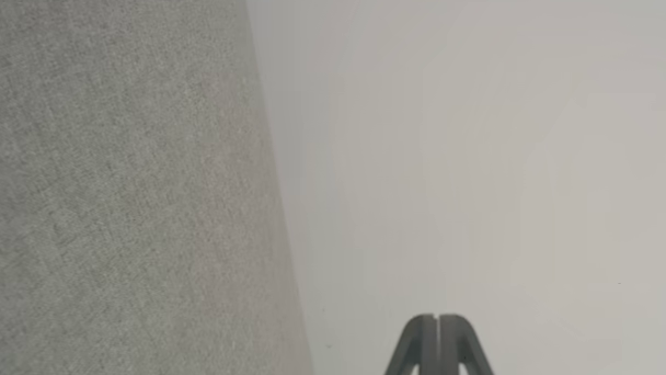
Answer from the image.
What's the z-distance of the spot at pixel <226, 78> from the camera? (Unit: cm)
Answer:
Close to 33.1 cm.
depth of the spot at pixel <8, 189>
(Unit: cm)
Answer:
Maybe 17.7 cm.
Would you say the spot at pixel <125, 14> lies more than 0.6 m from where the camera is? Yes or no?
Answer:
No
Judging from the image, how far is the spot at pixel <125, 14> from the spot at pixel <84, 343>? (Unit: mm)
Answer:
Straight line: 128 mm.
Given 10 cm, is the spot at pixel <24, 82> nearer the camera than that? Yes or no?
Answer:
No
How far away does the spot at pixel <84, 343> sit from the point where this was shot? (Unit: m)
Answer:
Roughly 0.201 m from the viewpoint.
